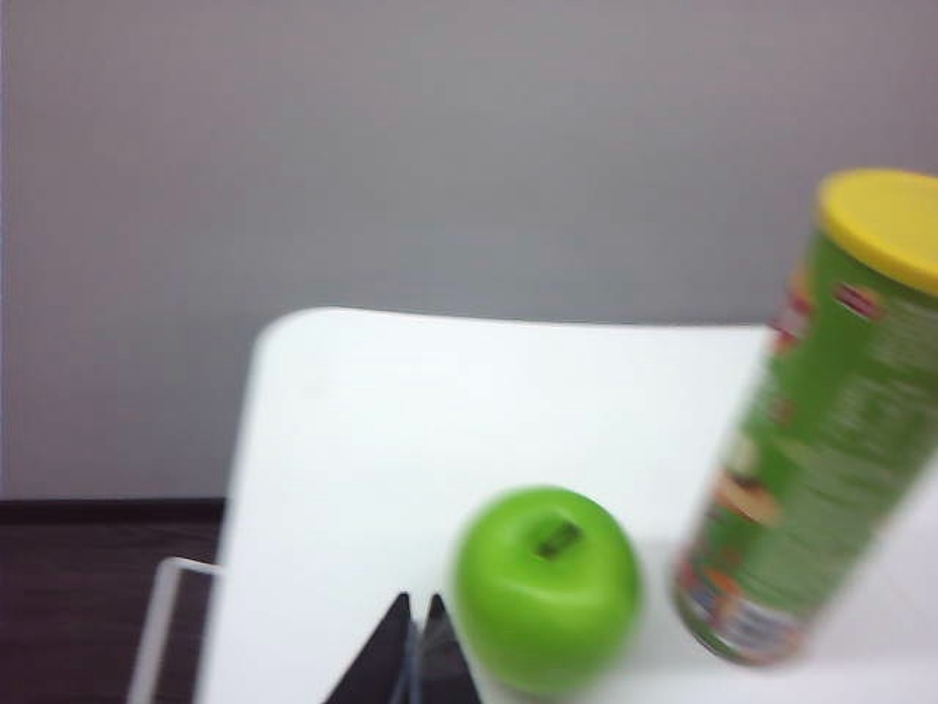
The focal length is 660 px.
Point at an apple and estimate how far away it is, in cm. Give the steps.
Location: (548, 578)
Edge pixels: (474, 517), (614, 657)
Apparent size = sqrt((614 - 474)^2 + (657 - 517)^2) = 198 px
Physical size ≈ 7.5 cm
Distance from the camera = focal length * physical size / apparent size = 660 * 7.5 / 198 = 25.0 cm
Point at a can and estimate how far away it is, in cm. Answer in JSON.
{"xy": [836, 436], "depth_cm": 22.1}
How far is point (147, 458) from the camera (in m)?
1.054
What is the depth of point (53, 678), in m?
0.973
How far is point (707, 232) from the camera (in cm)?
88.8
